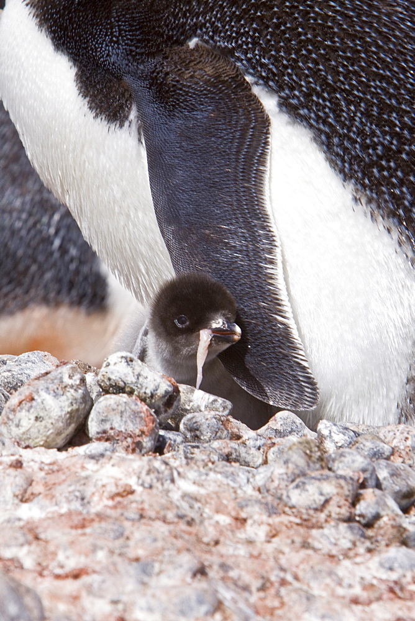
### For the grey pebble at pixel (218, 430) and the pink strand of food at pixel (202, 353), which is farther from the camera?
the pink strand of food

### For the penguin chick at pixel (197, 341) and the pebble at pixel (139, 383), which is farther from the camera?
the penguin chick

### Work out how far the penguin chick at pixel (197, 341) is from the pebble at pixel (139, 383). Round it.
11 centimetres

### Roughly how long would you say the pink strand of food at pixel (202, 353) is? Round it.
3 centimetres

